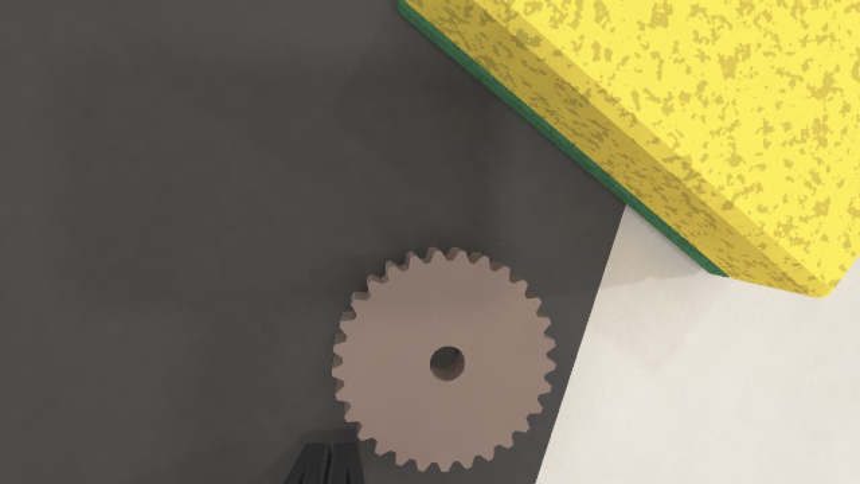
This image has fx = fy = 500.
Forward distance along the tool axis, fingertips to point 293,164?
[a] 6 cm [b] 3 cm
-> b
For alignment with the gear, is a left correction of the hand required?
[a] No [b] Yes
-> a
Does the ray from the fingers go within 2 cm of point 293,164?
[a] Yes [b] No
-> b
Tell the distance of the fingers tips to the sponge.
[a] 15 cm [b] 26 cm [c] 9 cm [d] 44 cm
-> c
